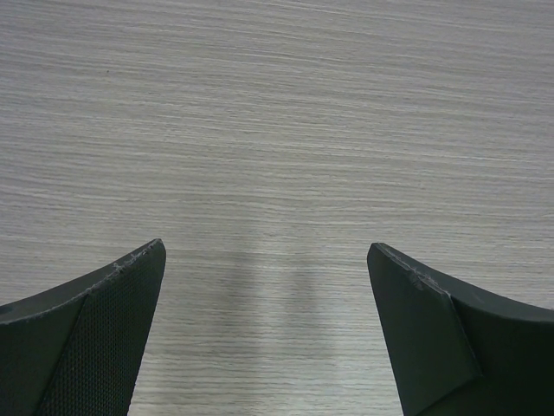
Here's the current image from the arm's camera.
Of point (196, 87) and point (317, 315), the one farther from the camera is point (196, 87).
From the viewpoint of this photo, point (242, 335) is 0.233 meters away.
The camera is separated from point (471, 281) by 0.263 meters.
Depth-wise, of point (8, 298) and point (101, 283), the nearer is point (101, 283).
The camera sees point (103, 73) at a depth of 0.294 meters.
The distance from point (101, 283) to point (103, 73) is 0.263 meters.
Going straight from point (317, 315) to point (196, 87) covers 0.216 meters.
